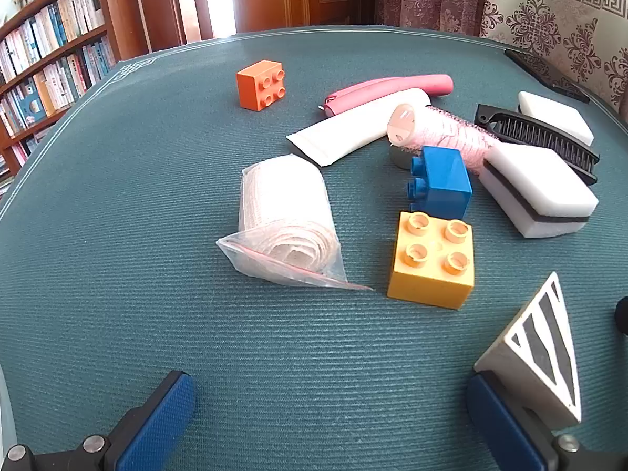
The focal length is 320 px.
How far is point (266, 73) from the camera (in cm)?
19.7
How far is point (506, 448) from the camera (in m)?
0.073
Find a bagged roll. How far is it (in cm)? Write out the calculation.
Position in the image: (285, 241)
Edges: (229, 259), (332, 218)
Apparent size = √((332 - 229)² + (259 - 218)²) = 111 px
Actual size ≈ 3.9 cm
Distance from the camera = focal length × actual size / apparent size = 320 × 3.9 / 111 = 11.2 cm
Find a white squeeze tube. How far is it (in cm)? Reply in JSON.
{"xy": [326, 141], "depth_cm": 17.3}
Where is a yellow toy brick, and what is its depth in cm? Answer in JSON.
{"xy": [434, 251], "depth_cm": 11.9}
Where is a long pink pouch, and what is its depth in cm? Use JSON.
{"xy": [434, 84], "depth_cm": 20.7}
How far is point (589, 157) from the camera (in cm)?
16.5
